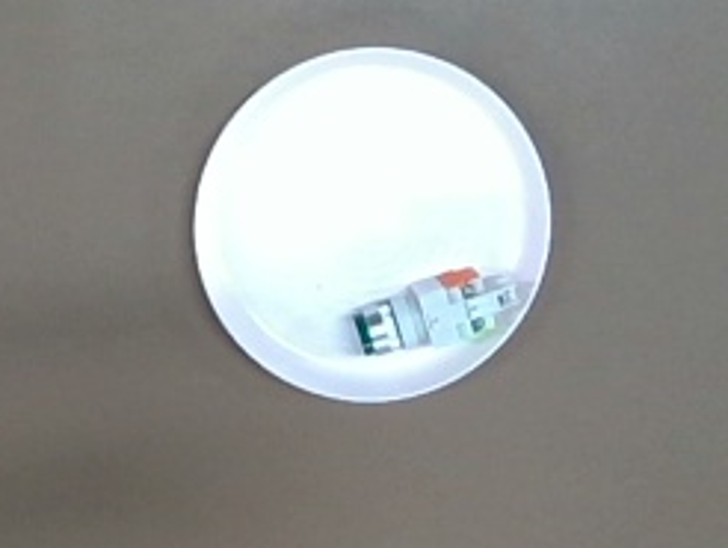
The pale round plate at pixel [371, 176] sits 60 cm from the camera.
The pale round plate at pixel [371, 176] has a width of 18 cm.
